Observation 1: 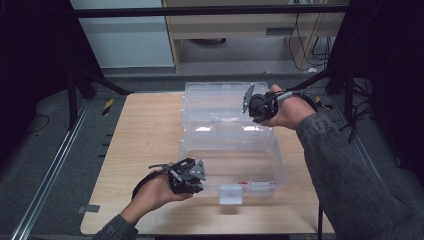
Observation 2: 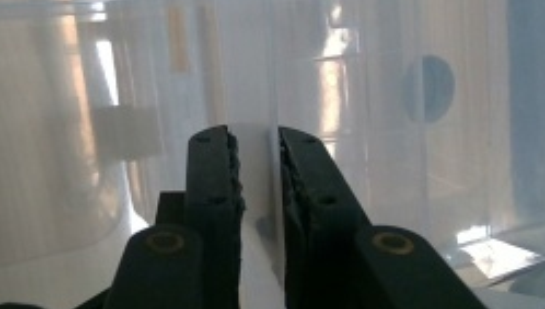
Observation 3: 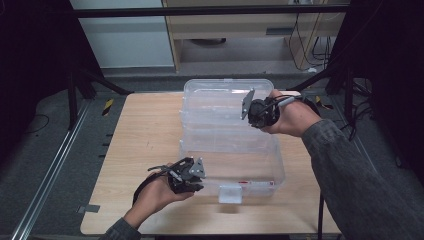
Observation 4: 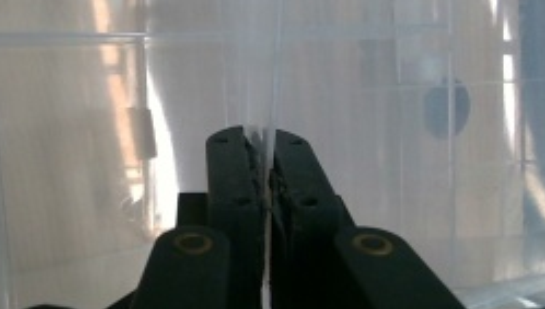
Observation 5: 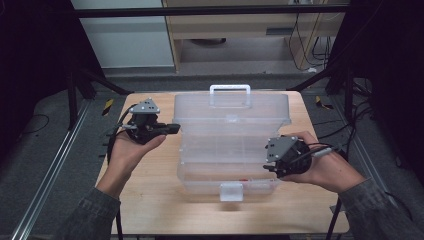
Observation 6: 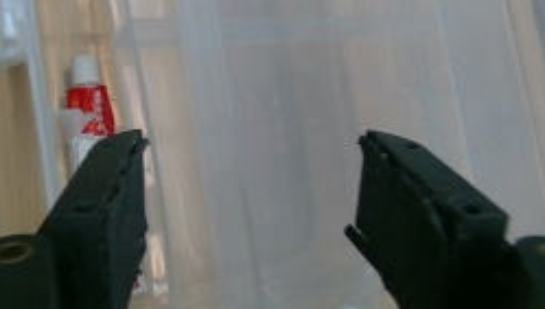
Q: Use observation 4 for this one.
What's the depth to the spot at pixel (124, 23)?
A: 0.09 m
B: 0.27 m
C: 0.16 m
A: B
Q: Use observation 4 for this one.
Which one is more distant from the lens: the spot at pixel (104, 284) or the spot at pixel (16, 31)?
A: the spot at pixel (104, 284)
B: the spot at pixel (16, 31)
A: A
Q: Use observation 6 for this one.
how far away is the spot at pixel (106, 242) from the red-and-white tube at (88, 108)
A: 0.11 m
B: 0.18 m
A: B
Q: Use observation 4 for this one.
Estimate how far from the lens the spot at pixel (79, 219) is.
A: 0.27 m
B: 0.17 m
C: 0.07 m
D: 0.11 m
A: A
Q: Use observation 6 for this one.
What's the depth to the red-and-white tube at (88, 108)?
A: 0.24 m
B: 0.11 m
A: A
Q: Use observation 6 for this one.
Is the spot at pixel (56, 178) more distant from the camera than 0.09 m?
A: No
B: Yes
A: B
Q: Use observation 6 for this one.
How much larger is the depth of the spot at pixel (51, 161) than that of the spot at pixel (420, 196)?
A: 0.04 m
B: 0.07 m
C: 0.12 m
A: B
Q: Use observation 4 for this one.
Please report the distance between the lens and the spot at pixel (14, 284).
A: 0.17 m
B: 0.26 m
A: B
